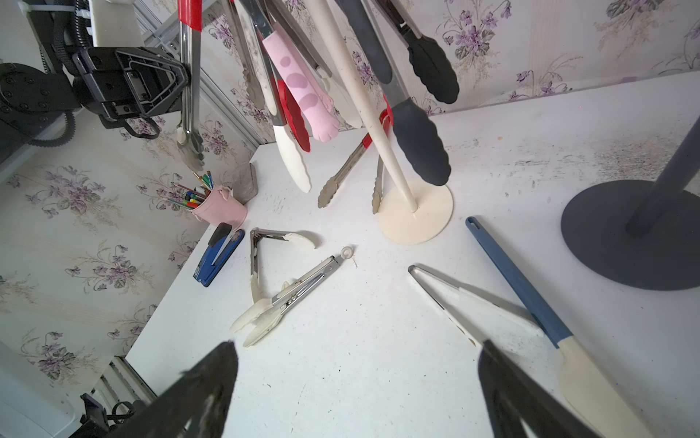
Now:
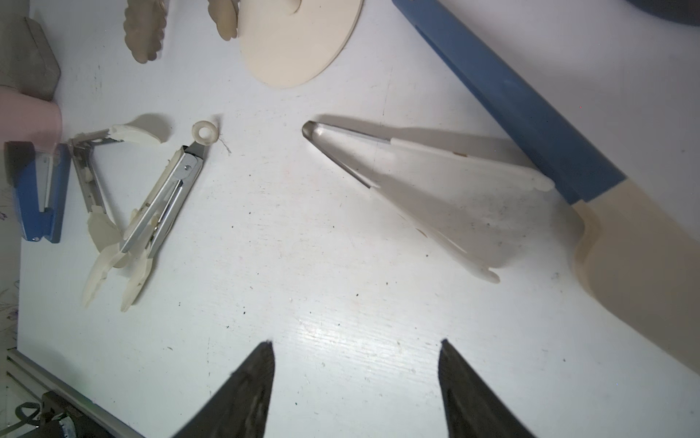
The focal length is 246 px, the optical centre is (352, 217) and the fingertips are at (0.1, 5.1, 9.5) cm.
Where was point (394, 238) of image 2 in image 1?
[454, 344]
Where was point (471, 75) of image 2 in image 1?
[503, 270]
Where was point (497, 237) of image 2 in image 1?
[517, 358]
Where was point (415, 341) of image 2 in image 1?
[460, 418]
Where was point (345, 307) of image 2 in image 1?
[415, 382]
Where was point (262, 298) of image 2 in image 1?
[355, 362]
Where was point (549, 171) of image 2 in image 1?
[543, 327]
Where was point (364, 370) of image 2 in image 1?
[421, 433]
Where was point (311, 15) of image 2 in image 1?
[421, 216]
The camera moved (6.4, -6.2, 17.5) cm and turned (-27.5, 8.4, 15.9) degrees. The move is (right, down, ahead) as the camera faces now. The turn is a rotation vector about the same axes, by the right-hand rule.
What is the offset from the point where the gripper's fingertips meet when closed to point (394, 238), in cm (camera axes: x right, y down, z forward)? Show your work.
Match in image 1: (454, 344)
Lens distortion: small, but non-square pixels can throw off triangulation
Depth by eye ≈ 18.7 cm
Right of the camera = (x - centre x) · depth / focal length = (394 - 352) · 18.7 / 246 = 3.2 cm
Down from the camera = (y - centre y) · depth / focal length = (238 - 217) · 18.7 / 246 = 1.6 cm
Offset = (right, down, depth) - fingertips = (3.2, 1.6, 18.7) - (0.1, 5.1, 9.5) = (3.1, -3.5, 9.2) cm
If I closed now, would that point be between the fingertips? no
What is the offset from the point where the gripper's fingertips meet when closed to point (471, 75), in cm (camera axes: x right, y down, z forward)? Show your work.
Match in image 1: (503, 270)
Lens distortion: small, but non-square pixels can throw off triangulation
Depth by eye ≈ 14.9 cm
Right of the camera ≈ 7.2 cm
Down from the camera ≈ -8.0 cm
Offset = (right, down, depth) - fingertips = (7.2, -8.0, 14.9) - (0.1, 5.1, 9.5) = (7.1, -13.1, 5.4) cm
If I closed now, would that point be between the fingertips? no
